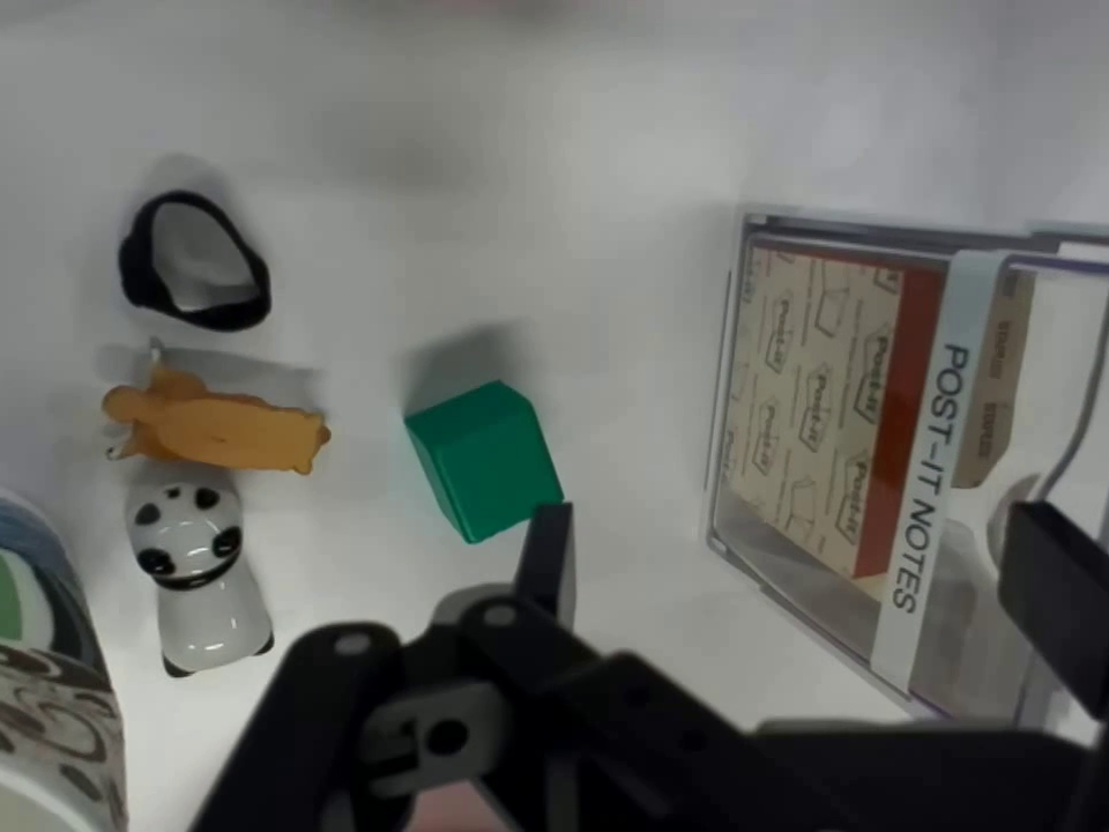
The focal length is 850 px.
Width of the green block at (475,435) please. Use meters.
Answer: 0.032
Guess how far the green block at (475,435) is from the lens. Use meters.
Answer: 0.219
